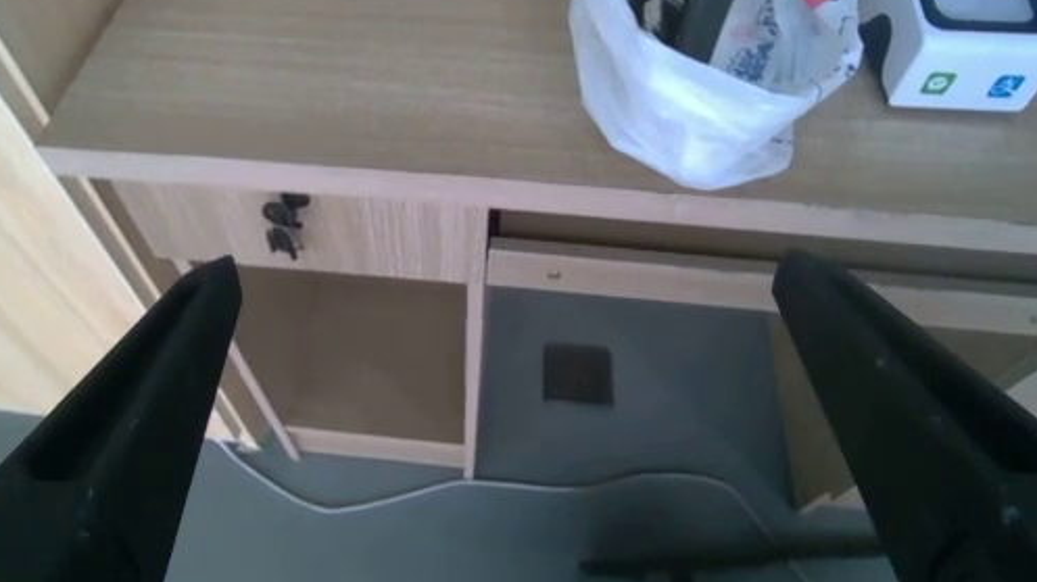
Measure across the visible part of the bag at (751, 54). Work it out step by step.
Physical size ~ 17.5 cm
Endpoints: (574, 54), (860, 54)
Size in pixels = 860 - 574 = 286 px
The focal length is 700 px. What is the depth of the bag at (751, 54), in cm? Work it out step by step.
Distance = focal length * physical size / size in pixels = 700 * 17.5 / 286 = 42.8 cm
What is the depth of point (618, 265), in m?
0.554
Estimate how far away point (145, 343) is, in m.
0.106
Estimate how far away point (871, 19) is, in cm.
51.7
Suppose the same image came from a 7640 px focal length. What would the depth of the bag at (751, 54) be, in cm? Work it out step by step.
Distance = focal length * physical size / size in pixels = 7640 * 17.5 / 286 = 467.5 cm
